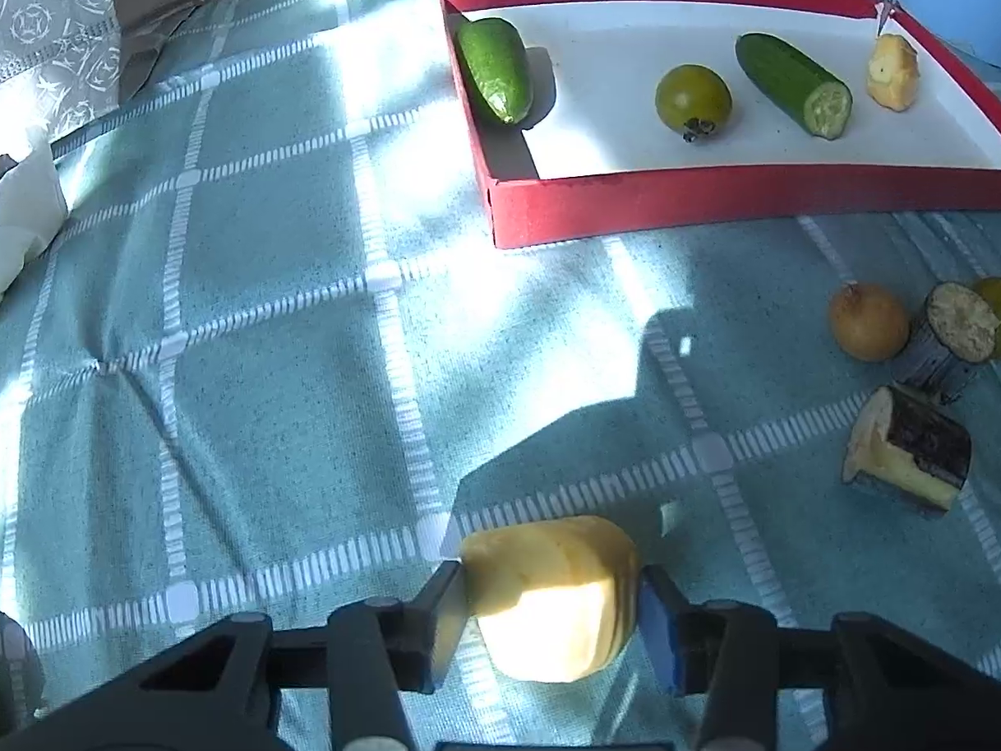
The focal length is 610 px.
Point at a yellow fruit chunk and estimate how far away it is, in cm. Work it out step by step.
Pixel: (554, 591)
Edges: (543, 521), (568, 681)
Apparent size = sqrt((568 - 543)**2 + (681 - 521)**2) = 162 px
True size ~ 3.8 cm
Distance from the camera = focal length * true size / apparent size = 610 * 3.8 / 162 = 14.3 cm
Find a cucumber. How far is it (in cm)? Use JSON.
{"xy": [804, 90], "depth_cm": 24.7}
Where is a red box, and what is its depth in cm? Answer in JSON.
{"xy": [526, 208], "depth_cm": 20.8}
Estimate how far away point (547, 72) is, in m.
0.28
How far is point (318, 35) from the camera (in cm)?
30.4
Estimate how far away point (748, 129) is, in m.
0.27
